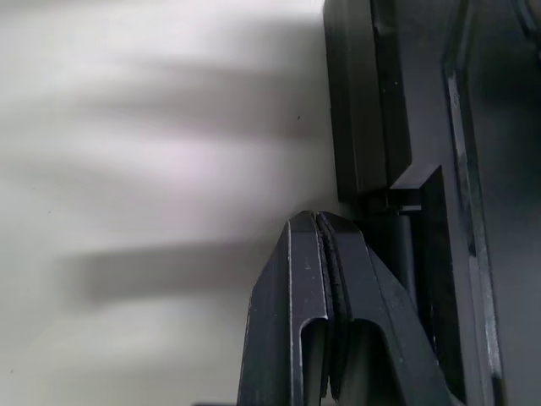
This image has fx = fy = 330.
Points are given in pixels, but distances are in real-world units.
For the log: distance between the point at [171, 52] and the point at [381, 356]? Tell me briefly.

Around 4 inches.

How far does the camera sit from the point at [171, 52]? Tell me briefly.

The camera is 4 inches from the point at [171, 52].

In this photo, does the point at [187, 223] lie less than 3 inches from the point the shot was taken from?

no

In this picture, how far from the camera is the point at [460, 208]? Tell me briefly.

That's 3 inches.

